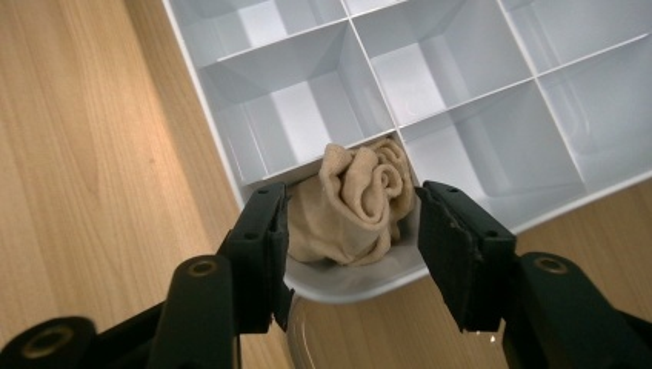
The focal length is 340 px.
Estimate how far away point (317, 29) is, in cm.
16.6
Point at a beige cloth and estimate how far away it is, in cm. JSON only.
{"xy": [349, 203], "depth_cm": 14.4}
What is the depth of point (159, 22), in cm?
22.1
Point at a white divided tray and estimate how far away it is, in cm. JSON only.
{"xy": [305, 93], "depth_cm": 21.9}
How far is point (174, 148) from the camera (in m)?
0.211
